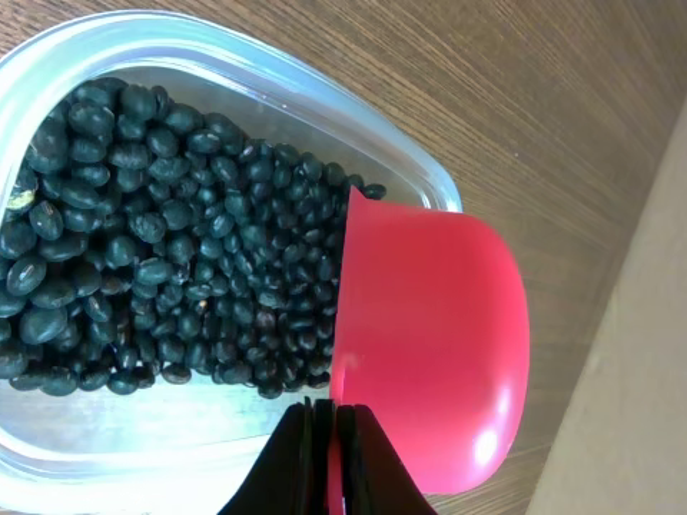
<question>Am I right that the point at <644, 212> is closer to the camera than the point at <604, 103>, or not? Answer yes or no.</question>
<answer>No.</answer>
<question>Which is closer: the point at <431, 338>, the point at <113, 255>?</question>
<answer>The point at <431, 338>.</answer>
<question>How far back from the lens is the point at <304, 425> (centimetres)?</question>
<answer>8.1 centimeters.</answer>
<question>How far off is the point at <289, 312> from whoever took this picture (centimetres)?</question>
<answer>18.5 centimeters.</answer>
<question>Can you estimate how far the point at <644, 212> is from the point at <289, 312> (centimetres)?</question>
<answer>45.9 centimeters.</answer>
